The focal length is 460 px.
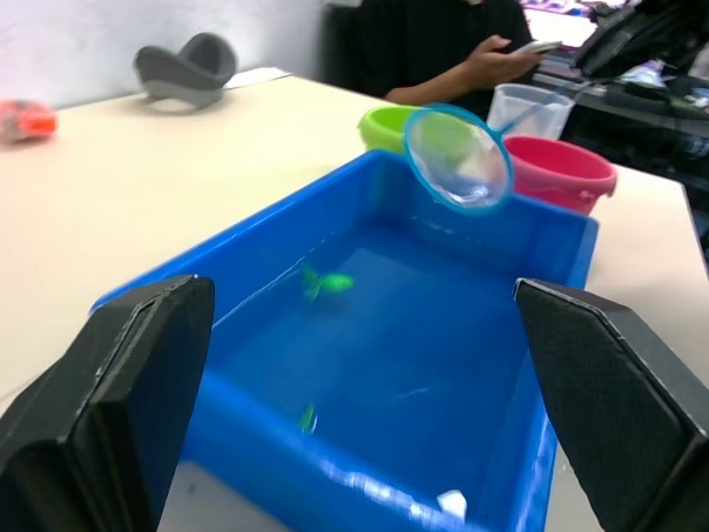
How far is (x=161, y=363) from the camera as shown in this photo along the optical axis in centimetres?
6.6

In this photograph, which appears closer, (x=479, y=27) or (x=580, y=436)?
(x=580, y=436)

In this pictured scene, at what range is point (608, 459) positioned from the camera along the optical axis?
68 mm

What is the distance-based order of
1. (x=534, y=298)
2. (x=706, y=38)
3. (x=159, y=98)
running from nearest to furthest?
(x=534, y=298)
(x=706, y=38)
(x=159, y=98)

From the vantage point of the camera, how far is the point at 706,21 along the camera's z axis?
0.28m

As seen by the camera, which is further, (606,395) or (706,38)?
(706,38)

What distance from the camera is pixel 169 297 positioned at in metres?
0.07

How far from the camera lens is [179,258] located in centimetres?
23.4

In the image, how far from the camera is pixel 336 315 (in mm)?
312

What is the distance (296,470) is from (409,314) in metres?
0.18

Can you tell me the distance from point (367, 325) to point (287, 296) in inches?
2.31

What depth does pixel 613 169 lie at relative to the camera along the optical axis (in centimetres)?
37.3

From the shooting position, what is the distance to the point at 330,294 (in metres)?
0.33

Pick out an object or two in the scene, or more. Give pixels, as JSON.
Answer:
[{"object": "cup", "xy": [526, 103]}]

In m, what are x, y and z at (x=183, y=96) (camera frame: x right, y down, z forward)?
(-0.243, -0.240, 0.649)

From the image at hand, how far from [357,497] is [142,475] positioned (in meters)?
0.10

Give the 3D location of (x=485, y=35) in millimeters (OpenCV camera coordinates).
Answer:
(292, -515, 1027)

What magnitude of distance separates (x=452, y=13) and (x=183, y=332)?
3.608 feet
